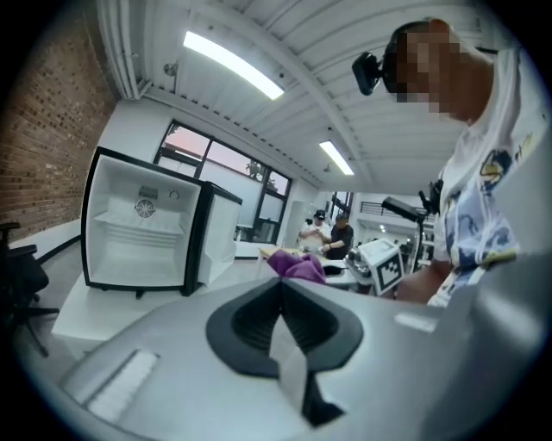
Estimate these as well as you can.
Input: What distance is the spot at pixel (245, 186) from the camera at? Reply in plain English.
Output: It's 2.99 meters away.
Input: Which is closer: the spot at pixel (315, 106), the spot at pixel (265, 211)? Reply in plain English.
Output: the spot at pixel (315, 106)
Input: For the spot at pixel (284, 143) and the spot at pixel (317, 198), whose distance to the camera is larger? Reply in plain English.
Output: The more distant is the spot at pixel (317, 198).
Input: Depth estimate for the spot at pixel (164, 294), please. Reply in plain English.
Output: The spot at pixel (164, 294) sits about 0.36 meters away.
